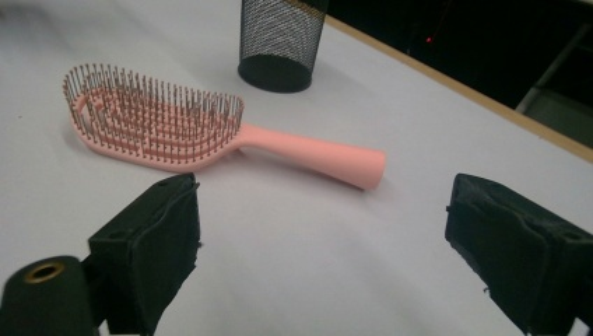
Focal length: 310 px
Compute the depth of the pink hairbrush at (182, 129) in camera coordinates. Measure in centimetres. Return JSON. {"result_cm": 21.7}
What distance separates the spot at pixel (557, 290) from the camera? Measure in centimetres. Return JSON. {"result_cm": 6.1}
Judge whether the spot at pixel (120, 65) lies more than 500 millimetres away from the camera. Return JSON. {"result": false}
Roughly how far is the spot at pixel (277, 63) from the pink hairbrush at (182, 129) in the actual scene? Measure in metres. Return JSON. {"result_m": 0.125}
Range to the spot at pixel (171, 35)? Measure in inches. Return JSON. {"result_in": 14.5}
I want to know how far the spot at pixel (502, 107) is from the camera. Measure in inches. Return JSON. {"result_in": 17.0}
